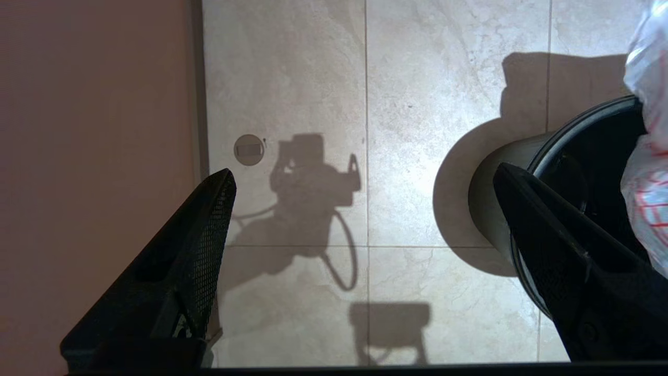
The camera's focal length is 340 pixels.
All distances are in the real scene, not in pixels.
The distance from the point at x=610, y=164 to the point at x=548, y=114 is 175 mm.
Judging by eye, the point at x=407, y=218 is 615 mm from the camera.
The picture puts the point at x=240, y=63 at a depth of 627 mm.
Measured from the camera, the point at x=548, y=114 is 572 mm away.
